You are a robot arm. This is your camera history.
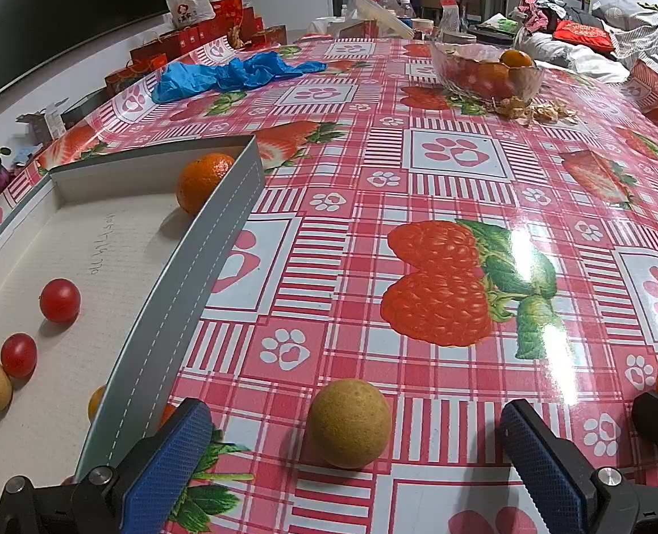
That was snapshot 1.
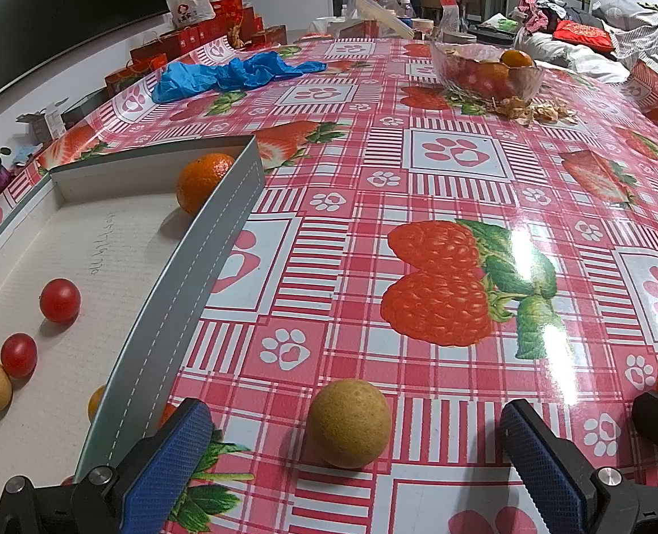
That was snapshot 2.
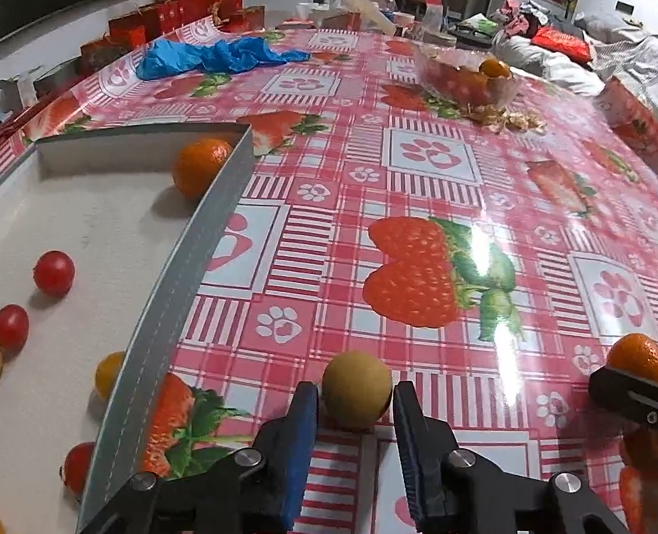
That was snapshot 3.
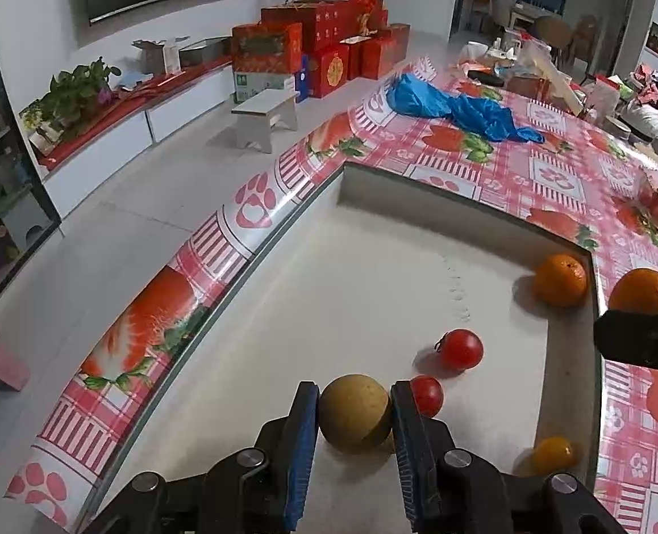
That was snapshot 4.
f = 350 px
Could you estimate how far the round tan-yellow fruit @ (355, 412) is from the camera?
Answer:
About 10.2cm
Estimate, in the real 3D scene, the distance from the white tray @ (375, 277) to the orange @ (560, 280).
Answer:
About 12.9cm
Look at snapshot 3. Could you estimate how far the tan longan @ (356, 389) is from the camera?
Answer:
About 10.5cm
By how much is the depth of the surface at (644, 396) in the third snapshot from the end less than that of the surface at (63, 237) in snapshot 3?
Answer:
8.9cm
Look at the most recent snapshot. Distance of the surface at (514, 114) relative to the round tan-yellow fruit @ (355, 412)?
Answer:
About 57.2cm
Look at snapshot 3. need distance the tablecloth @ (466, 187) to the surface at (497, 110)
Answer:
About 15.2cm
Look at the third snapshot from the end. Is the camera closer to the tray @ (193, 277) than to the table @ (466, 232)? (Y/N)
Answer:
Y
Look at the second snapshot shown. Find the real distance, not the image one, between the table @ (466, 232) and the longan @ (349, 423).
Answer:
About 12.1cm
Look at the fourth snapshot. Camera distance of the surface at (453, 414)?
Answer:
About 16.7cm
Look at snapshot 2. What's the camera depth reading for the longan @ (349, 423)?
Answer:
About 8.9cm
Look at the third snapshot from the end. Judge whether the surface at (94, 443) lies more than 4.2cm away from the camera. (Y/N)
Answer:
Y
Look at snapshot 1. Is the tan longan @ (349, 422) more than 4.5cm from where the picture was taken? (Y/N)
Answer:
Y
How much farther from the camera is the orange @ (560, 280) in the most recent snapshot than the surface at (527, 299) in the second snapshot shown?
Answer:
6.3cm
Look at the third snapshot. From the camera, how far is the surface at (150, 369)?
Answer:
About 11.5cm
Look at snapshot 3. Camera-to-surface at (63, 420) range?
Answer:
About 10.8cm
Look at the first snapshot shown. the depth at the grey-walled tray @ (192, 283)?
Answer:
About 13.9cm
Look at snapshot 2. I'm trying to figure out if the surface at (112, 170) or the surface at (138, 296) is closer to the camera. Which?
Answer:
The surface at (138, 296)
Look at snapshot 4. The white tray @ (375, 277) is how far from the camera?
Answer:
About 23.2cm
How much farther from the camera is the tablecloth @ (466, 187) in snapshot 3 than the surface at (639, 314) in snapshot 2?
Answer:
10.7cm
